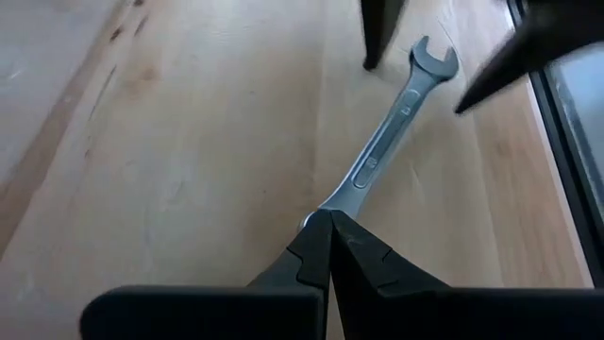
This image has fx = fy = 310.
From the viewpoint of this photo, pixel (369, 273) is 2.5 inches away.
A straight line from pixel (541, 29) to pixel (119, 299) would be 6.1 inches long.
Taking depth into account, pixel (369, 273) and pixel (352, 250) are 0.4 inches apart.
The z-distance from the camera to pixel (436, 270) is 5.3 inches.
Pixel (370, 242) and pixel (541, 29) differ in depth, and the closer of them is pixel (370, 242).
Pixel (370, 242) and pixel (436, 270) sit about 2.9 inches from each other.
